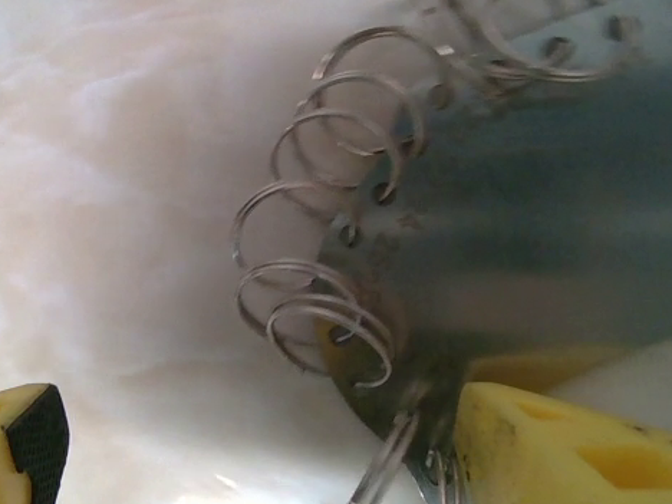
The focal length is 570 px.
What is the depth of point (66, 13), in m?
0.134
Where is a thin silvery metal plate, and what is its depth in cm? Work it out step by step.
Position in the image: (542, 246)
Endpoints: (491, 104), (608, 357)
Size in the image = √((608 - 491)² + (357 - 104)²) = 279 px
Actual size ≈ 4.4 cm
Depth = focal length × actual size / size in the image = 570 × 4.4 / 279 = 9.0 cm
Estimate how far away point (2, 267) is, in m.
0.137
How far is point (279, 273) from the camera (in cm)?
11.0
